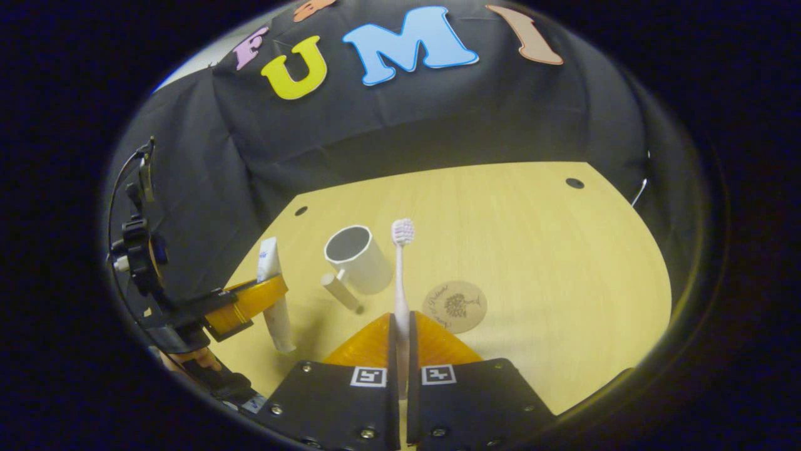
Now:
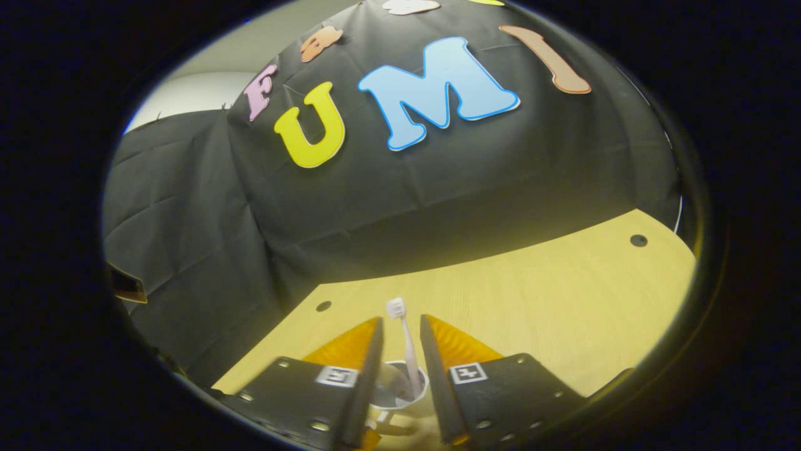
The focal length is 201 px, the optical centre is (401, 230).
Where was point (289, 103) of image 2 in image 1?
[277, 52]
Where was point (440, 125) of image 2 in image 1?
[408, 69]
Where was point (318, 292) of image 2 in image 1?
[295, 202]
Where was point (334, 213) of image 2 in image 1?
[312, 135]
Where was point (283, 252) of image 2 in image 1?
[264, 174]
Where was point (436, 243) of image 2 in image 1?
[395, 158]
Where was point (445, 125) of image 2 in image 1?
[412, 69]
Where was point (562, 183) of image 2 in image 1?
[505, 122]
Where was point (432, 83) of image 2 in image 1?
[406, 40]
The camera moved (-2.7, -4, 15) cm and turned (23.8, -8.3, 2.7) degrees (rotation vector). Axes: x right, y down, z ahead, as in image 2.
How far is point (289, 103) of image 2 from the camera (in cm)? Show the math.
Match in image 1: (277, 52)
Lens distortion: too large to triangulate
Depth ~ 56.3 cm
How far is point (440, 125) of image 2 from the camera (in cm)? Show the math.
Match in image 1: (408, 69)
Lens distortion: too large to triangulate
Depth ~ 42.7 cm
